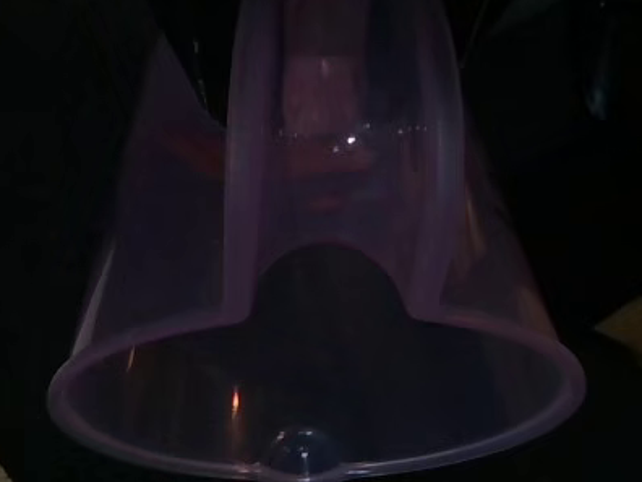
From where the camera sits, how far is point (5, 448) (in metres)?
0.65

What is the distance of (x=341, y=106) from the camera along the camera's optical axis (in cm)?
8.1

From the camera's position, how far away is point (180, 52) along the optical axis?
0.07m

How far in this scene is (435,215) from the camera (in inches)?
3.26

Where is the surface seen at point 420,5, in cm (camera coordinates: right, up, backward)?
(1.2, 2.8, -7.6)

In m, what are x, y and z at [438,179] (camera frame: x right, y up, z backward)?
(0.014, 0.008, -0.080)

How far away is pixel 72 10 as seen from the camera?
582mm

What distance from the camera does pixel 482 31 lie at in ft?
0.24

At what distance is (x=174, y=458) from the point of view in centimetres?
14.5

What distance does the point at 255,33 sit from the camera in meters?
0.07

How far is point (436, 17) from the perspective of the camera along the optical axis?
77 millimetres
